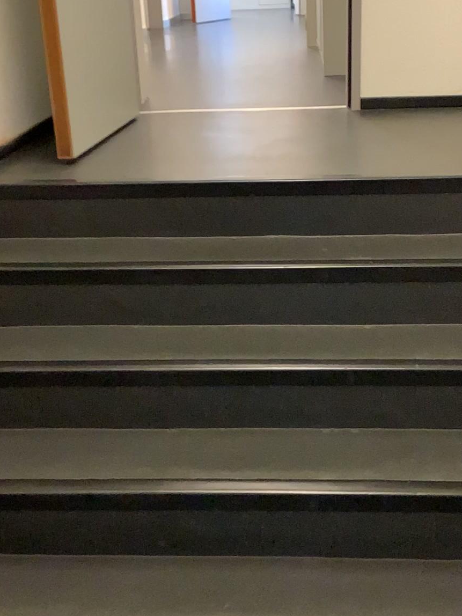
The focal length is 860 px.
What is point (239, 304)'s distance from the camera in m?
2.31

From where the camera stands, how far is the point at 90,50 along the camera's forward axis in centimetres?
291

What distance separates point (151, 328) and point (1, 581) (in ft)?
2.33

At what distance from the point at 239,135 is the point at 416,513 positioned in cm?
165

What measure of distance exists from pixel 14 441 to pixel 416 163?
4.76ft

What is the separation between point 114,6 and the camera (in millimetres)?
2974

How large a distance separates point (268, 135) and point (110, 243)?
94 cm

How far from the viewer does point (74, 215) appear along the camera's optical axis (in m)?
2.51

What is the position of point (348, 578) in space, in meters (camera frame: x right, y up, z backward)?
(0.25, -0.58, -1.86)

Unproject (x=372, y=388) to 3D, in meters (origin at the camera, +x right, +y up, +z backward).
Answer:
(0.34, -0.20, -2.07)

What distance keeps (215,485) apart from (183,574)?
205mm

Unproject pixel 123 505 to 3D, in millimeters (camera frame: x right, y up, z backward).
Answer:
(-241, -441, -1949)

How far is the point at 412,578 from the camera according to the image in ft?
6.05

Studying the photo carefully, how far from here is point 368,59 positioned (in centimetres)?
344

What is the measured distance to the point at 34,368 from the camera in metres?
2.15

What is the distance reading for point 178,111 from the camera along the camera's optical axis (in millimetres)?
3491

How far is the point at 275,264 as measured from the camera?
2258 mm
